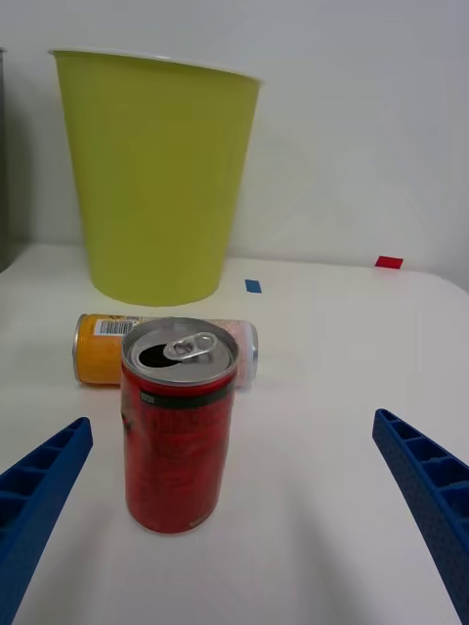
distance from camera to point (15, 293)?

About 40.7 cm from the camera.

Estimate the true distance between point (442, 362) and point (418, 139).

approx 32.3 cm

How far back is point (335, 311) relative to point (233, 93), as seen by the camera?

13.4 cm behind.

